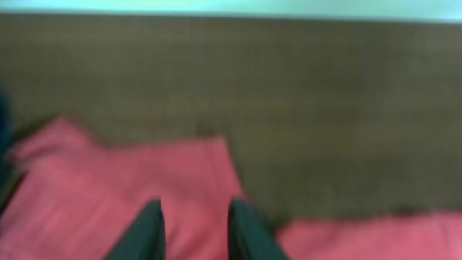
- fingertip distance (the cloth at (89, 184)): 0.21 m.
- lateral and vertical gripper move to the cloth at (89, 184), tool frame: Left by 0.09 m / down by 0.12 m.
